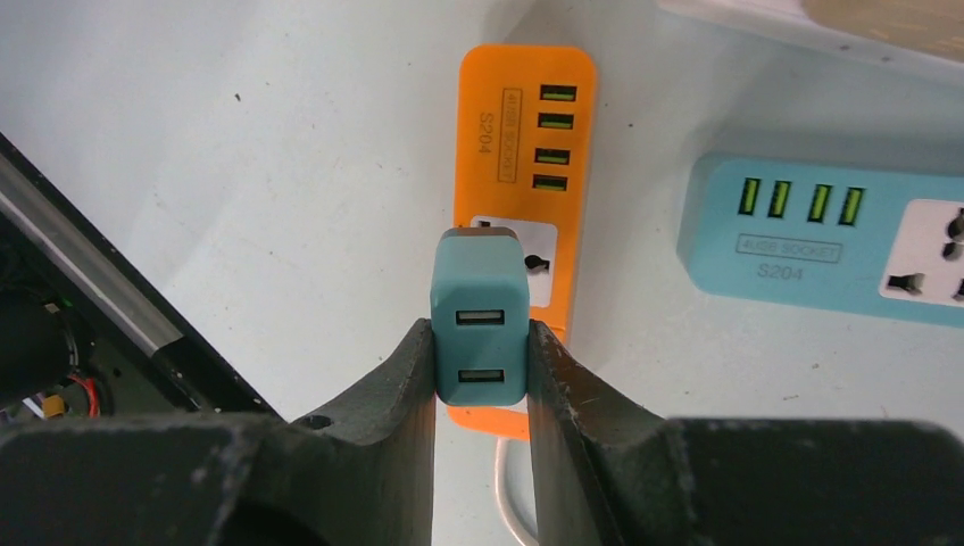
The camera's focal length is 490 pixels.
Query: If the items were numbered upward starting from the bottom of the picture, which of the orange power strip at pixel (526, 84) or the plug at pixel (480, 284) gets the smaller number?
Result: The plug.
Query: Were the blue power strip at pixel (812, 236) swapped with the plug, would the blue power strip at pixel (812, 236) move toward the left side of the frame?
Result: Yes.
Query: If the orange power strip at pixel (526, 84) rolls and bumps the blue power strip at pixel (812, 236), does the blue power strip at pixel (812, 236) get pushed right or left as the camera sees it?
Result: Right.
